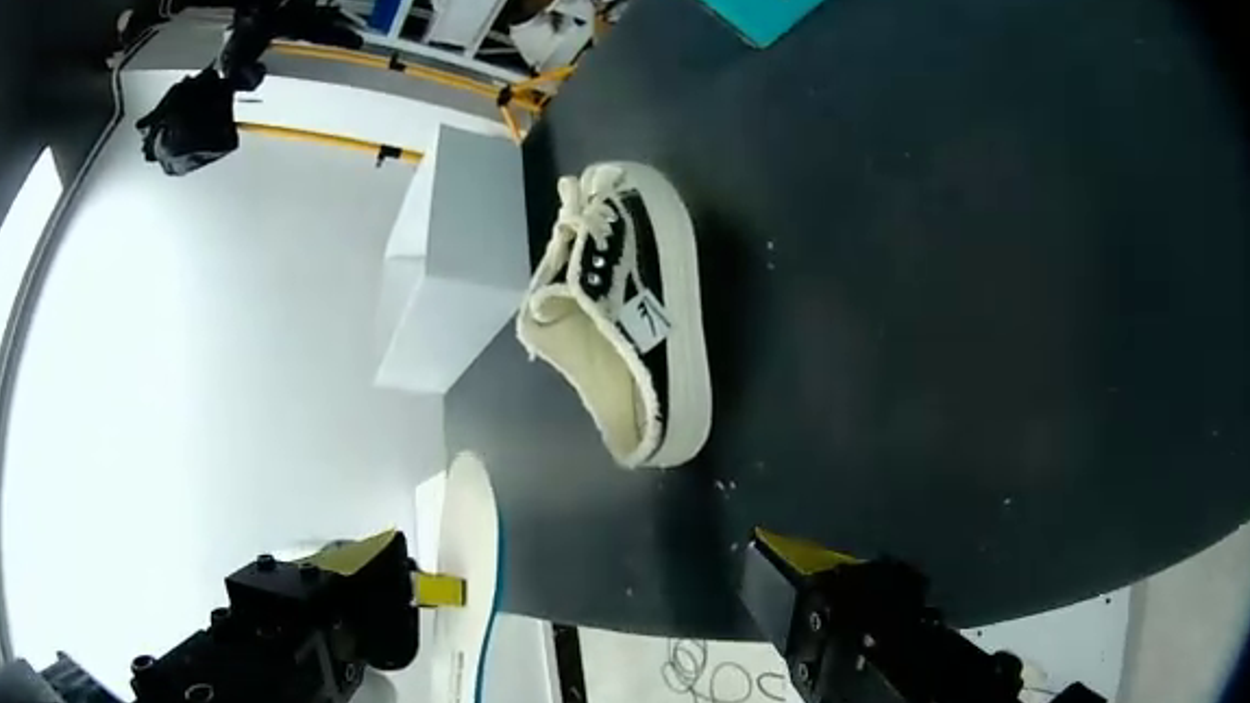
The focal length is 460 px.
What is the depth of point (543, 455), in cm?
50.5
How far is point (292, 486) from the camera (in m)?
1.319
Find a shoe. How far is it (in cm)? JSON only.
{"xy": [613, 307], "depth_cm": 29.1}
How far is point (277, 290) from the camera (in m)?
1.441
